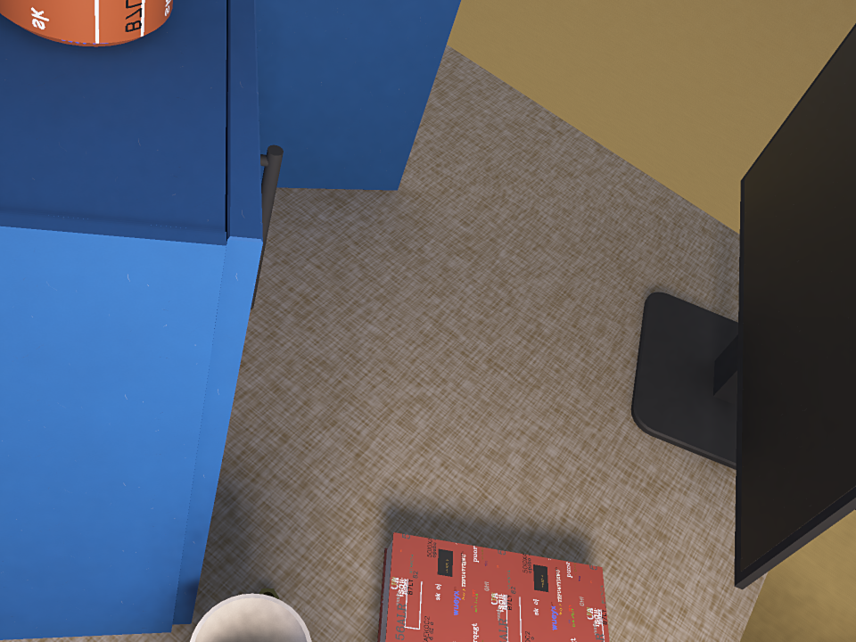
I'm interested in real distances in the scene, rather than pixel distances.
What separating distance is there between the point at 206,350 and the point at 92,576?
0.257m

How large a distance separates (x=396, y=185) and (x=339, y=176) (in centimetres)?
7.5

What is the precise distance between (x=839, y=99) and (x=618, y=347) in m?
0.354

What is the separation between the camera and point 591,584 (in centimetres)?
74.2

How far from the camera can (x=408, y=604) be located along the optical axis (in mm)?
685

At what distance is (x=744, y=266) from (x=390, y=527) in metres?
0.528

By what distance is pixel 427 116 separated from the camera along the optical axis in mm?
1160

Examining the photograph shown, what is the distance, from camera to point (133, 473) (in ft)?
1.513

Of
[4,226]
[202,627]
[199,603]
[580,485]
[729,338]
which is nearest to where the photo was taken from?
[4,226]

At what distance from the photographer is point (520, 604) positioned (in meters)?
0.712

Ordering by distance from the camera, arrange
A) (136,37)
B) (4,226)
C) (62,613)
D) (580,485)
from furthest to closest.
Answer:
(580,485), (62,613), (136,37), (4,226)

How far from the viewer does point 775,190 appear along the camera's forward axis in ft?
3.257

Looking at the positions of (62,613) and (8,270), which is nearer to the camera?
(8,270)

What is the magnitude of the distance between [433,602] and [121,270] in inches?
17.73

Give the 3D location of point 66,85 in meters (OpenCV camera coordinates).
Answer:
(-0.156, -0.102, 0.368)

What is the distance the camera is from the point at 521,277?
1010 millimetres

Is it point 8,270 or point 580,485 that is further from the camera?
point 580,485

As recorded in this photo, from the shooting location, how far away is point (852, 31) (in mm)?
952

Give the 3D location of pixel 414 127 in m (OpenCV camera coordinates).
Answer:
(-0.016, -0.220, 0.968)

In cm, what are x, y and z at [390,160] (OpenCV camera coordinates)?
(-4.4, -18.8, 100.0)

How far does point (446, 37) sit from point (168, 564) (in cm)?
58.8

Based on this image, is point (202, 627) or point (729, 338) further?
point (729, 338)

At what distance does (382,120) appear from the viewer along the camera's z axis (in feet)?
3.114
